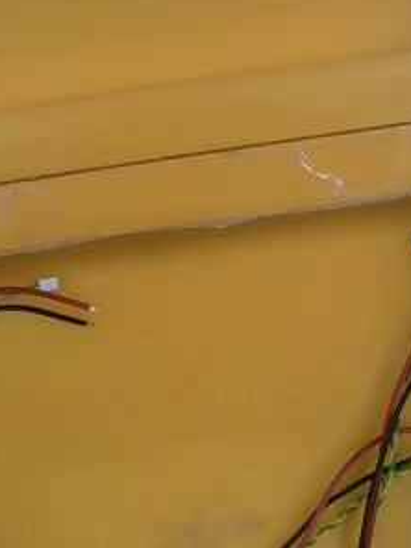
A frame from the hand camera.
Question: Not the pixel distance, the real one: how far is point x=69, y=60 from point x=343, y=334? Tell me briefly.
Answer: It comes to 123 millimetres.

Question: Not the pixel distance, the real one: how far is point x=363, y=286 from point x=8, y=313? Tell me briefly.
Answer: ~116 millimetres

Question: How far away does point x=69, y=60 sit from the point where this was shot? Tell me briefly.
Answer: 223 millimetres.

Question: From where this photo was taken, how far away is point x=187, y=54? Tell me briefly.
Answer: It's roughly 225 millimetres from the lens.

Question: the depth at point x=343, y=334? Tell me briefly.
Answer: Estimated at 244 millimetres.

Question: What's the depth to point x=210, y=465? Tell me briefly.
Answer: Estimated at 248 millimetres.

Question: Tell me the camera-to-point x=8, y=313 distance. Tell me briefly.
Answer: 234 millimetres, roughly.

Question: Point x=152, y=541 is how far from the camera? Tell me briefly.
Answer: Roughly 251 millimetres.

